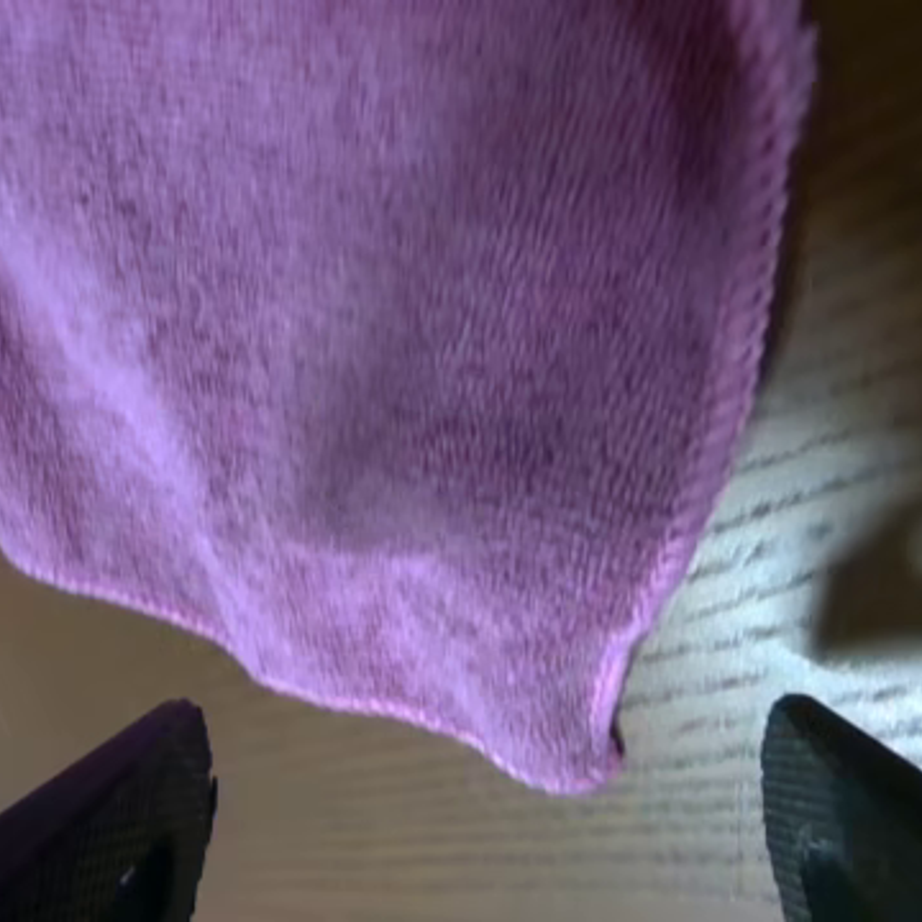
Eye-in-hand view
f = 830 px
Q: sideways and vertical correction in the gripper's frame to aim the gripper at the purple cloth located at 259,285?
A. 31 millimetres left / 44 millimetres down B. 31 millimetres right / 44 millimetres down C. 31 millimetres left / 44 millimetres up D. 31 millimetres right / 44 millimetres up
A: C
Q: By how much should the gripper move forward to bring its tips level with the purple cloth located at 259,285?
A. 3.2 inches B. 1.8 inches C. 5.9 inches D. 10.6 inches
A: B
